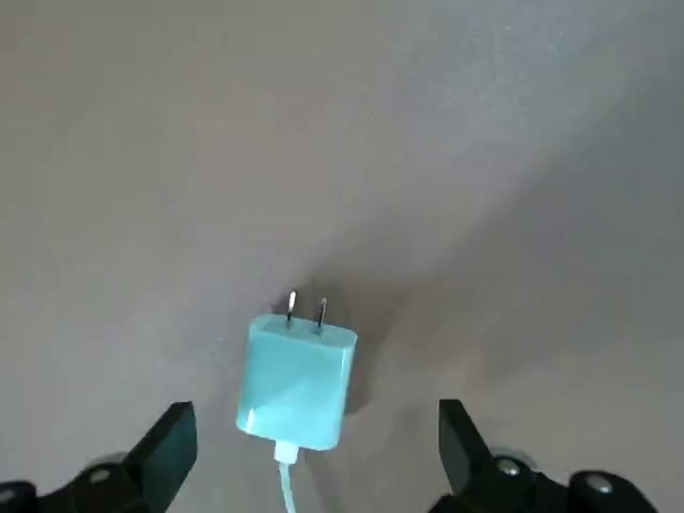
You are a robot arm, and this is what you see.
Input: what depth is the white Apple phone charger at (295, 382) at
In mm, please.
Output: about 158 mm
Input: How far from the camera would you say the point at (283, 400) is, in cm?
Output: about 15.9 cm
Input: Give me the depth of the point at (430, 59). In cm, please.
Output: about 16.1 cm
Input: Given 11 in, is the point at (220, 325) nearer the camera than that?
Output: yes
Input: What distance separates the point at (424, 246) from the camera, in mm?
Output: about 169 mm
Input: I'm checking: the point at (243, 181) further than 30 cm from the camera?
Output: no
